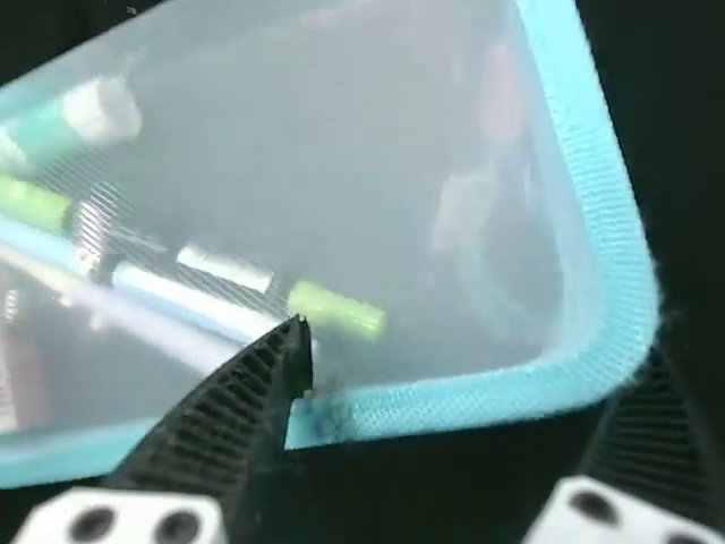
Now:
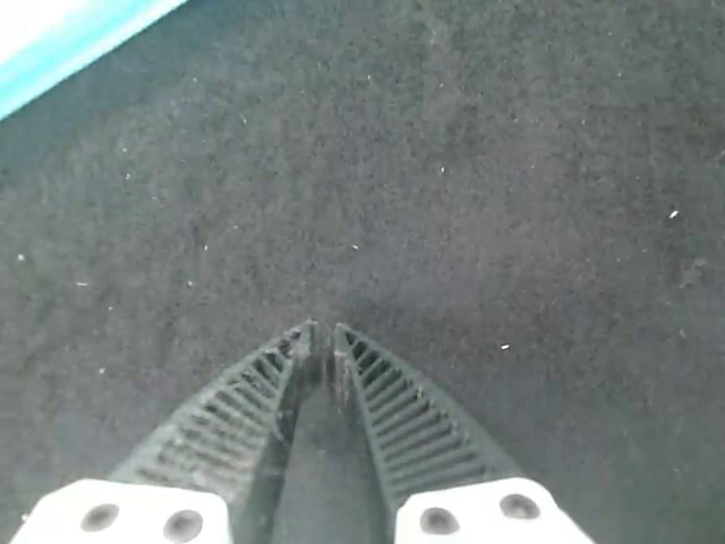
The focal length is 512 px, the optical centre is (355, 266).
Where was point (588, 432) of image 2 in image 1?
out of view
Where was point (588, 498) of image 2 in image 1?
out of view
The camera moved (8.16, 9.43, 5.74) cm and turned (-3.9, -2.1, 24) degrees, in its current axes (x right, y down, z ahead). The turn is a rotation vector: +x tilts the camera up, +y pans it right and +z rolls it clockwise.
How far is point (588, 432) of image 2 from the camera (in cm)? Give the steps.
In image 1: out of view, so can't triangulate
Depth by eye ≈ 13.3 cm
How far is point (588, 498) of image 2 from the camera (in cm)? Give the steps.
In image 1: out of view, so can't triangulate
Depth by eye ≈ 13.3 cm
